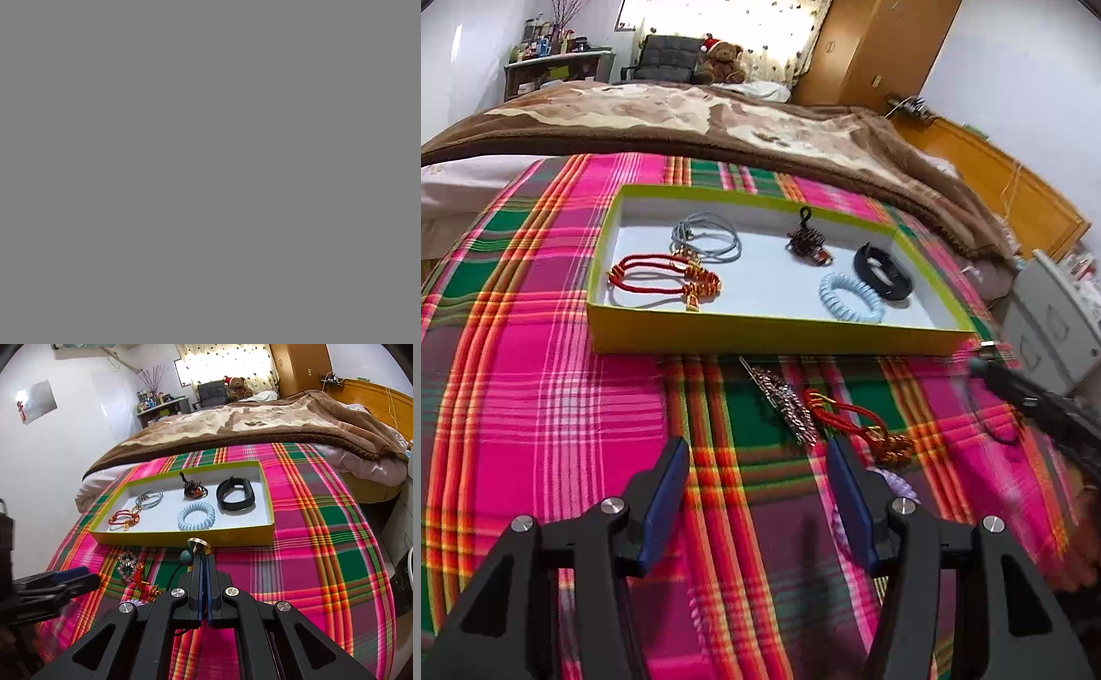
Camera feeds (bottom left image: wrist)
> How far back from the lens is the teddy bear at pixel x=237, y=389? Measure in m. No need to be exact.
1.89 m
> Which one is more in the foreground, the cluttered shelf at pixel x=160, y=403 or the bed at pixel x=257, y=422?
The bed
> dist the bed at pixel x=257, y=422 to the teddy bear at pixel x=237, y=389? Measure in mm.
1660 mm
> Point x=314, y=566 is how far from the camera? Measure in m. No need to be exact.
0.14 m
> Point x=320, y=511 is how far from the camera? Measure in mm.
187 mm
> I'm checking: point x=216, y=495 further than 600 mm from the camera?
No
